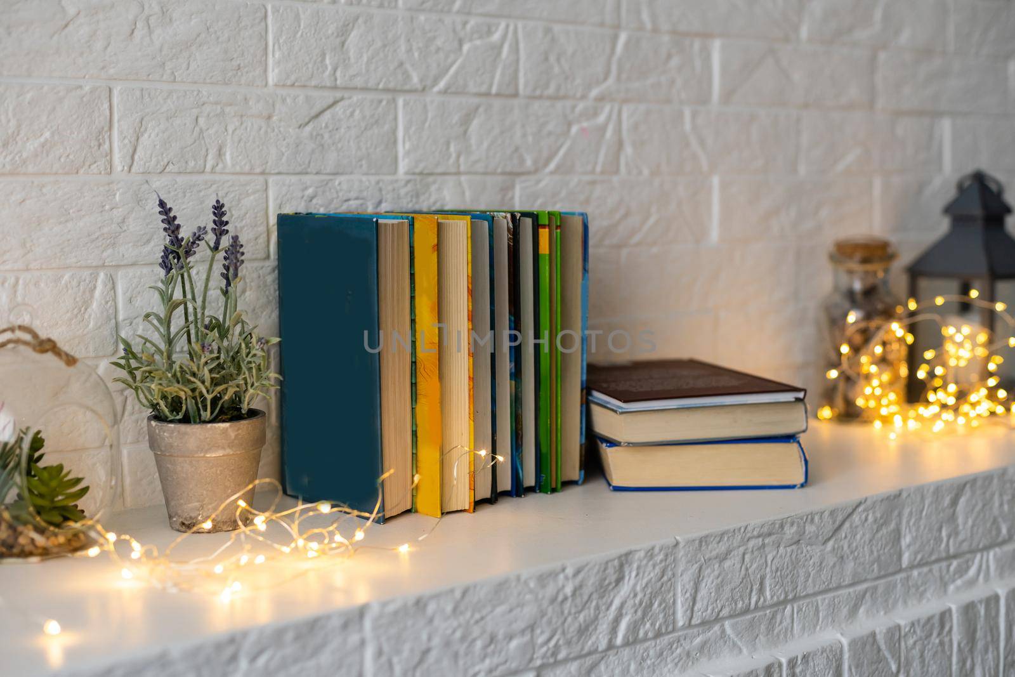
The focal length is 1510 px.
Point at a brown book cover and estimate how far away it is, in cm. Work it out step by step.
Pixel: (677, 382)
Opposite edges: (588, 377), (803, 390)
Apparent size = √((803 − 588)² + (390 − 377)²) = 215 px
Real size ≈ 16.6 cm
Distance from the camera = focal length × real size / apparent size = 1510 × 16.6 / 215 = 116.6 cm
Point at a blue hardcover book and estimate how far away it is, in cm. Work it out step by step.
Pixel: (345, 357)
Opposite edges: (339, 214), (351, 507)
Apparent size = √((351 − 339)² + (507 − 214)²) = 293 px
Real size ≈ 20.0 cm
Distance from the camera = focal length × real size / apparent size = 1510 × 20.0 / 293 = 103.1 cm
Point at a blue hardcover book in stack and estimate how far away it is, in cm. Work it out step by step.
Pixel: (696, 426)
Opposite edges: (589, 414), (798, 441)
Apparent size = √((798 − 589)² + (441 − 414)²) = 211 px
Real size ≈ 15.4 cm
Distance from the camera = focal length × real size / apparent size = 1510 × 15.4 / 211 = 110.2 cm
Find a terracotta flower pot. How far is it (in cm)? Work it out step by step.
Pixel: (206, 468)
Opposite edges: (170, 525), (251, 409)
Apparent size = √((251 − 170)² + (525 − 409)²) = 141 px
Real size ≈ 9.4 cm
Distance from the camera = focal length × real size / apparent size = 1510 × 9.4 / 141 = 100.7 cm
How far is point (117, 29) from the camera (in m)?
1.044
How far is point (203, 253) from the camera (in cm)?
109.3
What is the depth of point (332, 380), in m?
1.043
